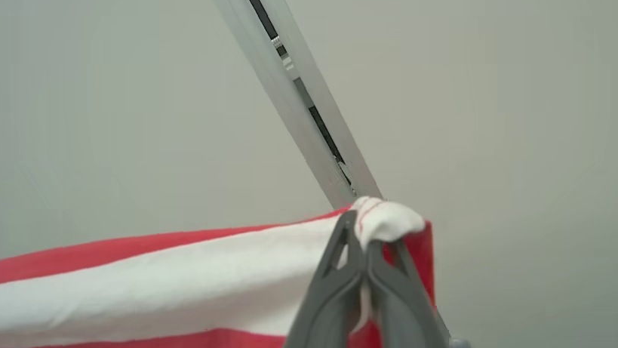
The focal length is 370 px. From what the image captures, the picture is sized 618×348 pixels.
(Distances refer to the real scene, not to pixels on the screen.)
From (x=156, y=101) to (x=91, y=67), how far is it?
0.404 ft

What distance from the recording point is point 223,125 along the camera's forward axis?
0.59 meters

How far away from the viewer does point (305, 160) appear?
1.838 feet

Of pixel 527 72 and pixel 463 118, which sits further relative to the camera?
pixel 463 118

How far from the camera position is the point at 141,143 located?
65.4 cm

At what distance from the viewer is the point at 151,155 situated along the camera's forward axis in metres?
0.66

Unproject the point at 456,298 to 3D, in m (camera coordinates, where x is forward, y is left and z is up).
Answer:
(0.555, -0.231, -0.196)

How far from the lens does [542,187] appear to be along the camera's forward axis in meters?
0.45

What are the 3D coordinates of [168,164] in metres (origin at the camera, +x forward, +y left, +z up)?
(0.651, 0.230, 0.014)

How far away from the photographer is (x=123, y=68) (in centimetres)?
61.3

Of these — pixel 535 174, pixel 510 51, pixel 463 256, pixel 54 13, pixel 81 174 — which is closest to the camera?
pixel 510 51

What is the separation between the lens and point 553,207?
45.2cm

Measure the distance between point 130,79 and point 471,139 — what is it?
0.52 m

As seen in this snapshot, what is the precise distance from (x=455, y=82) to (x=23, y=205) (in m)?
0.87

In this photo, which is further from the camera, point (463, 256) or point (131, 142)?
point (131, 142)

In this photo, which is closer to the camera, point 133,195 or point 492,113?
point 492,113

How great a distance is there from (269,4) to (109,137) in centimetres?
37.2

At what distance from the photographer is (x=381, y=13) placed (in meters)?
0.45

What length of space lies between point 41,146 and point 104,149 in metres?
0.15

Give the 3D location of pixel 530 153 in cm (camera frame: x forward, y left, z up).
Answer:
(43.9, -27.6, 2.6)

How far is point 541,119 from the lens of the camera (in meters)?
0.42

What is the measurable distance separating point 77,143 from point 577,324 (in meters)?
0.87

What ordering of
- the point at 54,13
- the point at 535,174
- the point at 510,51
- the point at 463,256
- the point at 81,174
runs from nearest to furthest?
1. the point at 510,51
2. the point at 535,174
3. the point at 463,256
4. the point at 54,13
5. the point at 81,174
